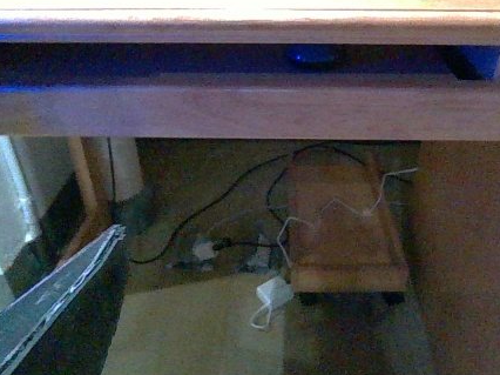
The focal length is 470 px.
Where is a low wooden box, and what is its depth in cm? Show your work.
Position in the image: (342, 228)
Edges: (285, 221), (395, 219)
Size in the image = √((395 − 285)² + (221 − 219)²) = 110 px
Actual size ≈ 24.3 cm
Depth = focal length × actual size ÷ size in the image = 470 × 24.3 ÷ 110 = 103.8 cm
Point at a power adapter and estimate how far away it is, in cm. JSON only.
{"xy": [271, 293], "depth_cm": 101.7}
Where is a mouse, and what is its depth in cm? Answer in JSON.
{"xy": [315, 55], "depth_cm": 39.3}
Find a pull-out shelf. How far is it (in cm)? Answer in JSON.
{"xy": [231, 104], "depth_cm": 38.2}
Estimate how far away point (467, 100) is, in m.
0.37
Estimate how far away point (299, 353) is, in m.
0.92
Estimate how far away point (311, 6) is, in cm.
36.3
